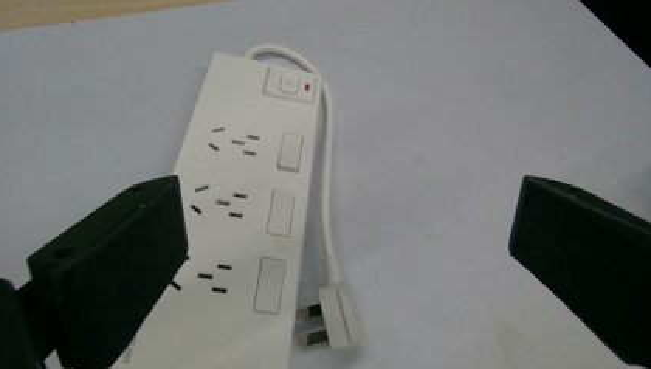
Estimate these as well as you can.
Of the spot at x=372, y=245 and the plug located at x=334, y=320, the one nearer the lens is the plug located at x=334, y=320.
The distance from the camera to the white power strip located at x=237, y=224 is 8 in.
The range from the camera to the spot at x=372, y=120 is 11 in.
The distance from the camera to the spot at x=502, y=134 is 12 in.
